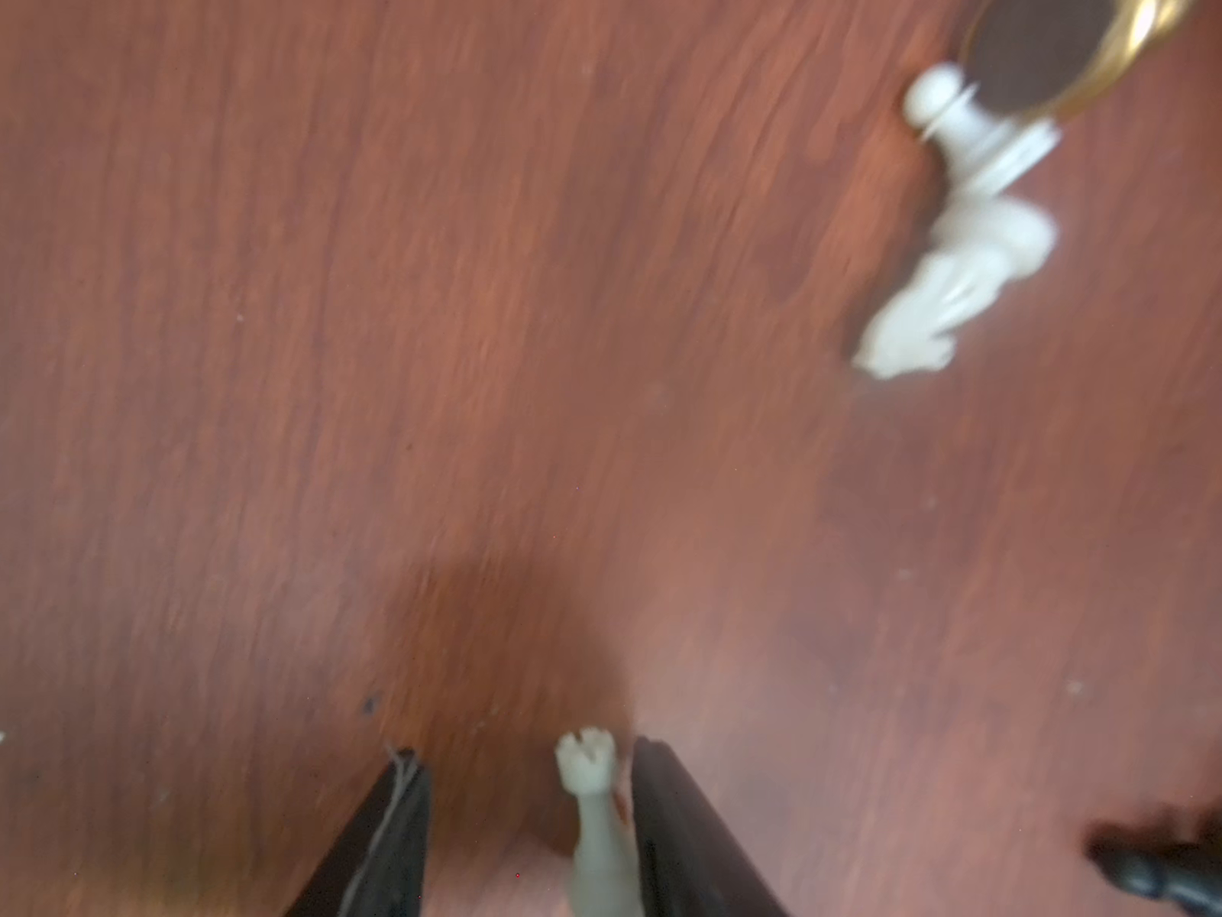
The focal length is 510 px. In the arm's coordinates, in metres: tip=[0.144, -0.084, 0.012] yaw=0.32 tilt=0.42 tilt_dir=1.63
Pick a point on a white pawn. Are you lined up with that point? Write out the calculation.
White pawn: pixel (992, 147)
Going straight down, the gripper lands at: (537, 739)
Error right in the picture ≈ 0.079 m
Error up in the picture ≈ 0.101 m
Picture right, in the arm's axes = (cos(yaw), sin(yaw)) = (cos(0.32), sin(0.32)) = (0.949, 0.315)
Picture up, in the arm's axes = (-sin(yaw), cos(yaw)) = (-0.315, 0.949)
Move = error right × picture right + error up × picture up = 0.079 × (0.949, 0.315) + 0.101 × (-0.315, 0.949) = (0.043, 0.121) m
New position = tip + move = (0.144, -0.084) + (0.043, 0.121) = (0.187, 0.037) m
Length of the move = √(0.043² + 0.121²) = 0.128 m
Lined up (within 0.02 m)? 0.128 ≥ 0.02, so no
